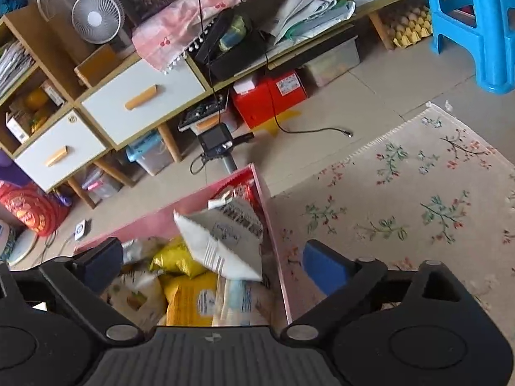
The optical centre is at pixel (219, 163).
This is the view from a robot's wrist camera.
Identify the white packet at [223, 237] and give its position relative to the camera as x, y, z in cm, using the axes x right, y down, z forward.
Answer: (0.6, 4.6, 20.2)
